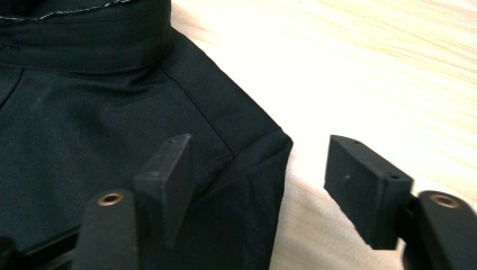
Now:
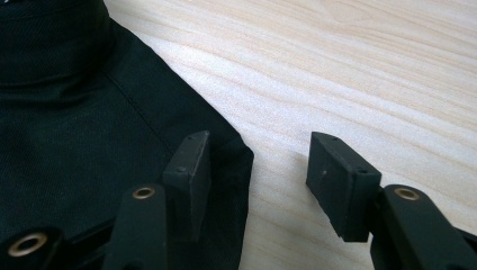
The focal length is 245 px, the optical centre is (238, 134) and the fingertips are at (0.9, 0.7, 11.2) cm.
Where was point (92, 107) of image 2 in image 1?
[154, 96]
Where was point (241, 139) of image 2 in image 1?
[282, 131]
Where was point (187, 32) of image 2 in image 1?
[237, 41]
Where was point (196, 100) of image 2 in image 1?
[242, 97]
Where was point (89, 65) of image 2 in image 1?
[153, 62]
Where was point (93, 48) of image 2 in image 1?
[159, 48]
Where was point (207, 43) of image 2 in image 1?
[255, 51]
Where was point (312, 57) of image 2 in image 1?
[347, 70]
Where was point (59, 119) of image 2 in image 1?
[126, 104]
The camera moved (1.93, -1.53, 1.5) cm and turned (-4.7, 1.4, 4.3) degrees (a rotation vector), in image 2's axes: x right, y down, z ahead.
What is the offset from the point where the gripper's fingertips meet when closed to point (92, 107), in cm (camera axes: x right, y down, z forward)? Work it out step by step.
Match in image 1: (154, 96)
Lens distortion: small
With the camera's turn undone = (154, 96) rotated by (4.7, -1.4, -4.3) degrees = (142, 82)
Shift in x = 142 - 92 = 50 px
Pixels from centre = 142 - 238 = -96 px
Depth = (focal length · move right - pixels from centre · move ahead) / shift = (245 · 1.93 - (-96) · 1.5) / 50 = (472.85 - (-144)) / 50 = 616.85 / 50 = 12.3 cm
Right of the camera = (x - centre x) · depth / focal length = (92 - 238) · 12.3 / 245 = -7.3 cm
Down from the camera = (y - centre y) · depth / focal length = (107 - 134) · 12.3 / 245 = -1.4 cm
Offset = (right, down, depth) - fingertips = (-7.3, -1.4, 12.3) - (0.9, 0.7, 11.2) = (-8.2, -2.1, 1.1) cm
Is that point where the fingertips would close? no
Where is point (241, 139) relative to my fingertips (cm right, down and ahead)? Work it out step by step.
Match in image 1: (282, 131)
Lens distortion: small
With the camera's turn undone = (282, 131) rotated by (4.7, -1.4, -4.3) degrees = (275, 108)
Shift in x = 275 - 241 = 34 px
Pixels from centre = 275 - 238 = 37 px
Depth = (focal length · move right - pixels from centre · move ahead) / shift = (245 · 1.93 - 37 · 1.5) / 34 = (472.85 - 55.5) / 34 = 417.35 / 34 = 12.3 cm
Right of the camera = (x - centre x) · depth / focal length = (241 - 238) · 12.3 / 245 = 0.2 cm
Down from the camera = (y - centre y) · depth / focal length = (139 - 134) · 12.3 / 245 = 0.3 cm
Offset = (right, down, depth) - fingertips = (0.2, 0.3, 12.3) - (0.9, 0.7, 11.2) = (-0.7, -0.4, 1.1) cm
Is that point where the fingertips would close? maybe
